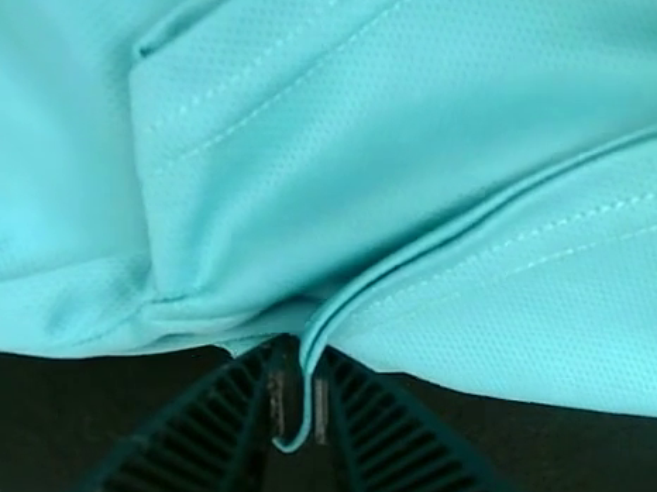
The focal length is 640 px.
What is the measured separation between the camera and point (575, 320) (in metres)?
0.138

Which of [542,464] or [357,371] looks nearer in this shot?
[357,371]

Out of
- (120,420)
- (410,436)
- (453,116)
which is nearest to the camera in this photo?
(410,436)

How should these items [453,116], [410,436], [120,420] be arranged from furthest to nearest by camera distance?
[120,420], [453,116], [410,436]

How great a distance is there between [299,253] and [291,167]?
0.060 ft

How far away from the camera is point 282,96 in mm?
122

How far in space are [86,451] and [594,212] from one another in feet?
0.500

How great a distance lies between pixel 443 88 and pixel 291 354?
0.193 feet

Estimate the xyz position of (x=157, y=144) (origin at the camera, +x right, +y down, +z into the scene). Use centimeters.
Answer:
(-3.3, -1.9, 12.3)

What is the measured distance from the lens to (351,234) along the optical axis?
13.2cm

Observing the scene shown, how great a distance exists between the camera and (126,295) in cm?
14.0

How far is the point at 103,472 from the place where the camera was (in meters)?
0.090

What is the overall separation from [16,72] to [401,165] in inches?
3.04

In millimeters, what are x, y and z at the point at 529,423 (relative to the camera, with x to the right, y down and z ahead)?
(55, 49, 178)

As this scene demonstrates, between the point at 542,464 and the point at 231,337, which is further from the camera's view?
the point at 542,464

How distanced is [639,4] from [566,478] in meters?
0.134

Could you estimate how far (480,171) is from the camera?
0.127 metres

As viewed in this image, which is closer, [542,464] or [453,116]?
[453,116]

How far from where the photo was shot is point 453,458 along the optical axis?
0.307ft

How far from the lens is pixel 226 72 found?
118 mm

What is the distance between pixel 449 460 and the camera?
9.3 centimetres

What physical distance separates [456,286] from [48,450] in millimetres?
132

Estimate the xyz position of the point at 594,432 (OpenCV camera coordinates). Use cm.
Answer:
(7.4, 5.2, 17.9)
